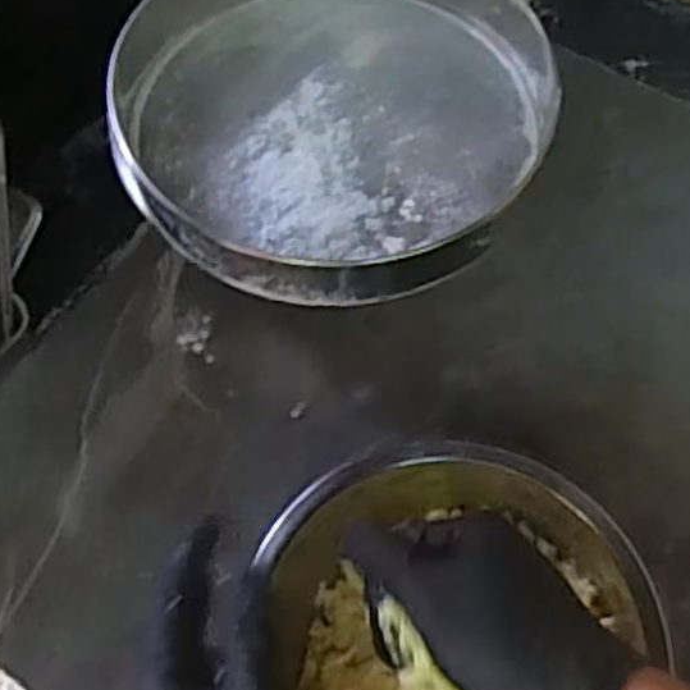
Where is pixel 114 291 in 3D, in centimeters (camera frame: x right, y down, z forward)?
(-15.6, -3.7, 63.9)

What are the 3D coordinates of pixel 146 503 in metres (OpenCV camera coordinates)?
(-0.121, 0.097, 0.579)

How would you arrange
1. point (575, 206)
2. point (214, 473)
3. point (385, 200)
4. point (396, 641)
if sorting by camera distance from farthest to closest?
point (575, 206) > point (214, 473) > point (385, 200) > point (396, 641)

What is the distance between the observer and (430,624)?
0.379m

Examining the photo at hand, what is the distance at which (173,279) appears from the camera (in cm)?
64.1

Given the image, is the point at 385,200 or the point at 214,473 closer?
the point at 385,200

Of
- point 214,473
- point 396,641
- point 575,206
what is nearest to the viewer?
point 396,641

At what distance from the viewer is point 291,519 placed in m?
0.455

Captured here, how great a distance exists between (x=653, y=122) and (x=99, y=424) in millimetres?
461

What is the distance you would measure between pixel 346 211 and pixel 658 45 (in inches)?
16.33

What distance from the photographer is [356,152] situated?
0.547 metres

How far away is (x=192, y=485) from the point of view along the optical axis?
582 mm

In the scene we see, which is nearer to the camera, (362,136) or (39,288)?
(362,136)

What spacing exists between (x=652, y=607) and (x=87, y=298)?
0.405m

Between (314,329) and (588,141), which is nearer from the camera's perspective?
(314,329)

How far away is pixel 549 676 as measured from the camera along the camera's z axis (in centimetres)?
35.4

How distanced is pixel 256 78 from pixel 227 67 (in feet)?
0.068

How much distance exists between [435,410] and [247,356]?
0.420 feet

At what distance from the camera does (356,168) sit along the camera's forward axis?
0.542m

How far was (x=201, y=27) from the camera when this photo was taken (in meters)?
0.592

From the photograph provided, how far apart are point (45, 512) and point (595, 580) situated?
32.4 centimetres

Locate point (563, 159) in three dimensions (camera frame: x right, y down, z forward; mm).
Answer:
(163, -138, 685)

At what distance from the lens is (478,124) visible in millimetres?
556
